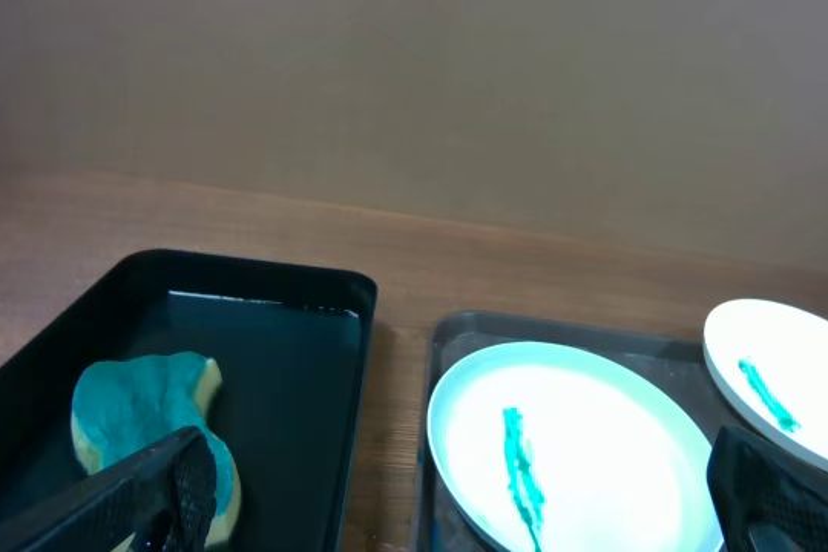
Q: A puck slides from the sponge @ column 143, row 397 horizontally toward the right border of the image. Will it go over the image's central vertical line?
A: yes
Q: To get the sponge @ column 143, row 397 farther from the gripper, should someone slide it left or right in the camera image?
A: left
